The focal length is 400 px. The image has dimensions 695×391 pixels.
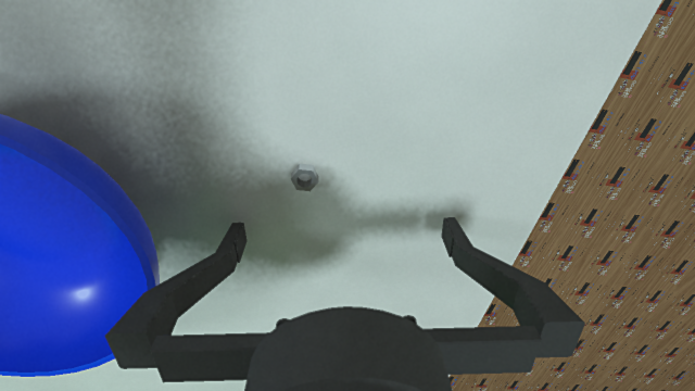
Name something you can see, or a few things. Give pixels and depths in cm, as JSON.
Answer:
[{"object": "bowl", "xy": [63, 255], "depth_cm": 17.2}, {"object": "nut", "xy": [304, 184], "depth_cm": 16.1}]

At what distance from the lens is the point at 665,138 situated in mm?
1107

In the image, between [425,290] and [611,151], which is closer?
[425,290]

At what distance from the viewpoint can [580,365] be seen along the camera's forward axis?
1696 millimetres

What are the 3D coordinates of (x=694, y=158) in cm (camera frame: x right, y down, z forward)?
(100.6, -10.9, 114.9)

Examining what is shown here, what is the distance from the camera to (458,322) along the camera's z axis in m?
0.219

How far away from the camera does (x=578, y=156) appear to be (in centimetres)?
112.2

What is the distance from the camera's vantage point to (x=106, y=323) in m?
0.172

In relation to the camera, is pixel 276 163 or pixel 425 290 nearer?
pixel 276 163

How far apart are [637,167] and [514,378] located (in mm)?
1049

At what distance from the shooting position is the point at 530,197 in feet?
0.574

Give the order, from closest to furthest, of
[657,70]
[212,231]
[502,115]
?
1. [502,115]
2. [212,231]
3. [657,70]

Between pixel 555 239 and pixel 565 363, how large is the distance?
0.732m

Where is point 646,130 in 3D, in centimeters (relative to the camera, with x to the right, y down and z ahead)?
(82.3, -17.8, 109.0)

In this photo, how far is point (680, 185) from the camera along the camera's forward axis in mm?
1199

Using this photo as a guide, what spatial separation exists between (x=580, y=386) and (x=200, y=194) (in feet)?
7.041

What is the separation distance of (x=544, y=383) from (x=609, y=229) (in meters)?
0.869

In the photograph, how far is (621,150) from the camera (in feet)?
3.672
